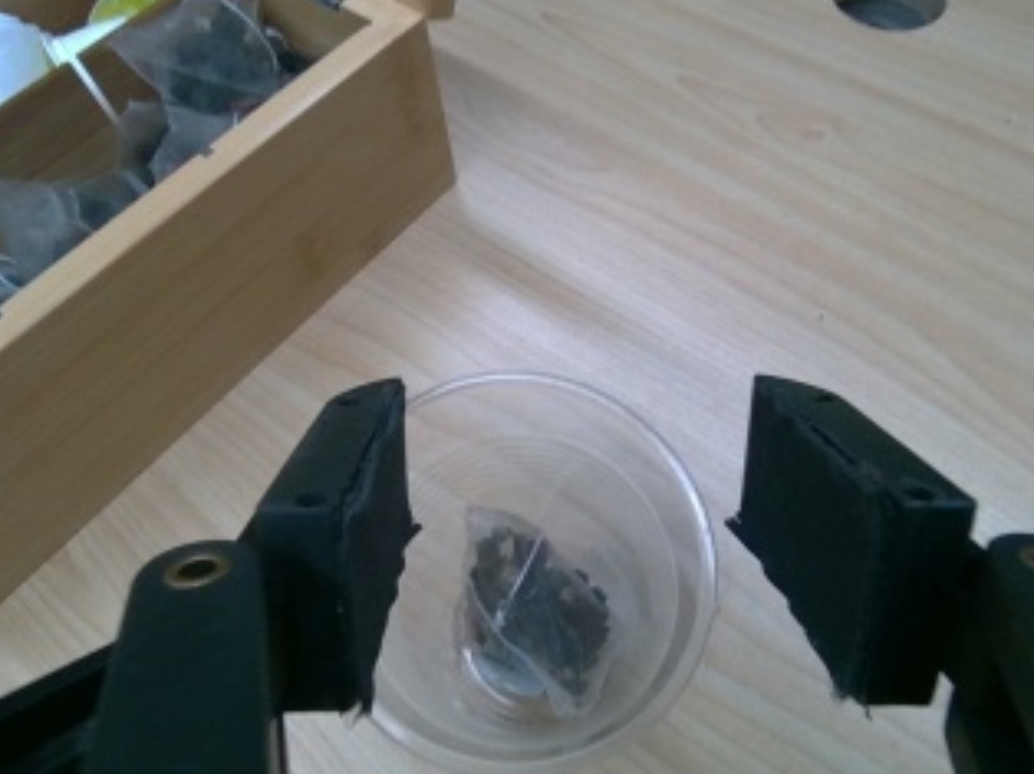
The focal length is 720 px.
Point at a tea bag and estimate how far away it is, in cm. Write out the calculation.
Pixel: (535, 610)
Edge pixels: (462, 608), (606, 619)
Size in pixels = √((606 - 462)² + (619 - 608)²) = 144 px
Real size ≈ 4.1 cm
Distance = focal length × real size / size in pixels = 720 × 4.1 / 144 = 20.5 cm
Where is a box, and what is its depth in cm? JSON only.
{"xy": [1, 446], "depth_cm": 19.0}
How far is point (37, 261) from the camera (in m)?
0.212
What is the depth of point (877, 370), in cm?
23.7
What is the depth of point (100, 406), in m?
0.209
